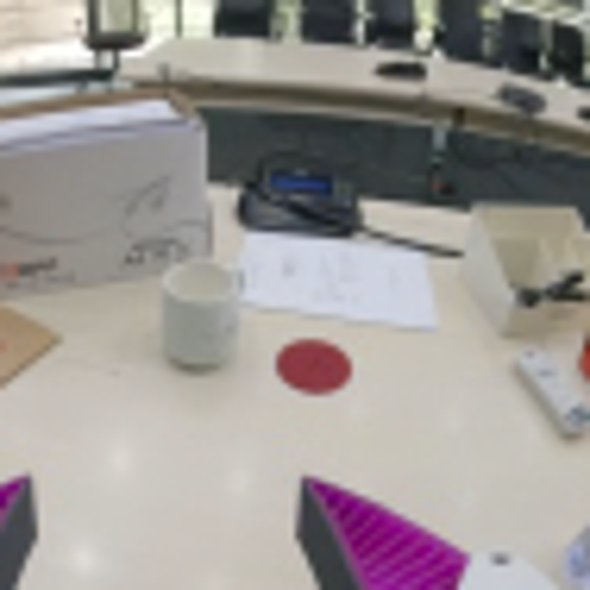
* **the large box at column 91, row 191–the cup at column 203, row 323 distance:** 237 millimetres
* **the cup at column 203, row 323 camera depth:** 582 millimetres
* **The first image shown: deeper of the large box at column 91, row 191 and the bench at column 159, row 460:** the large box
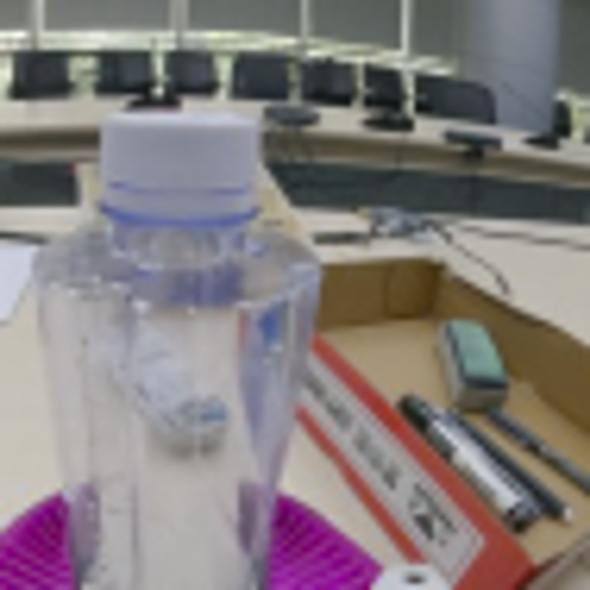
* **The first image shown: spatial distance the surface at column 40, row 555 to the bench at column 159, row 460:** 153 millimetres
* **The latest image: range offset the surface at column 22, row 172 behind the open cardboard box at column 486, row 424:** 1774 millimetres
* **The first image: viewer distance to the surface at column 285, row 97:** 1944 millimetres
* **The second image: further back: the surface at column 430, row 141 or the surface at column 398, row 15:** the surface at column 398, row 15
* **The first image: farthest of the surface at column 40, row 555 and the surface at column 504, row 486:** the surface at column 504, row 486
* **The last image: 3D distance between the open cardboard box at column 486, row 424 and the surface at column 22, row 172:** 2341 millimetres
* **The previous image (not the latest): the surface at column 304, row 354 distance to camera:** 671 millimetres
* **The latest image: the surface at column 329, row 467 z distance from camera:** 365 millimetres
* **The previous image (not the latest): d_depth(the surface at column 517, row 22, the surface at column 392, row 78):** 2676 millimetres
